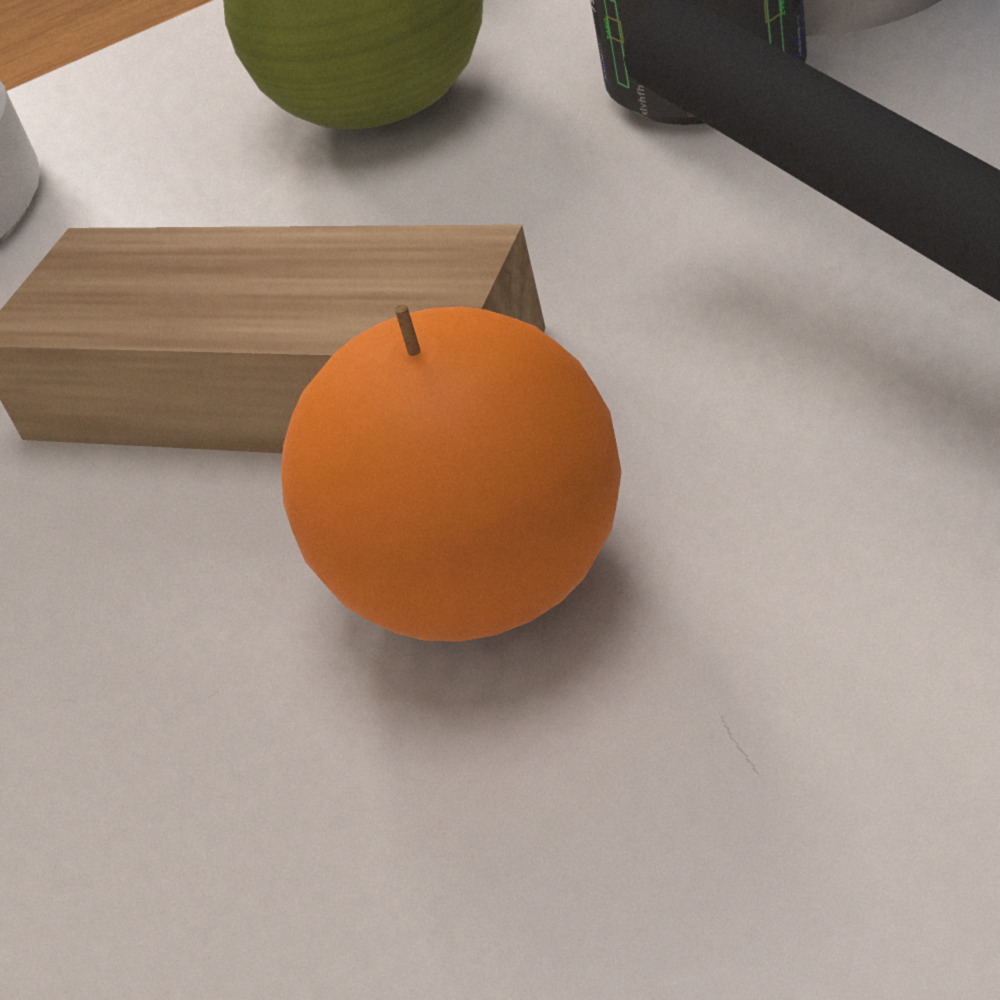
Q: Work out which of the point at (501, 599) and the point at (95, 374) is closer to the camera. Return JSON.
A: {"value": "point at (501, 599)"}
Q: How far off is the block located at (225, 322) from whoever took this picture in cm? Return JSON.
A: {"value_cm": 36.1}
Q: Not the pixel distance, the real one: how far is the point at (375, 99) from the block located at (225, 322) in cm? Return JSON.
A: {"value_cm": 12.4}
Q: What's the difference between how far the point at (331, 613) is and how far the point at (402, 418) is from the camera in cm? Return JSON.
A: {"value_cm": 5.4}
Q: How far away from the viewer does the point at (778, 134) sit in cm? Return JSON.
A: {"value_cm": 32.0}
Q: How much distance lies between the point at (383, 634) and the point at (95, 374), point to point in cm? Return JSON.
A: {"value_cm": 11.0}
Q: Tell me how far into the scene the point at (383, 634) sits, measured from the camera. Give it in cm. Return JSON.
A: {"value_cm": 31.9}
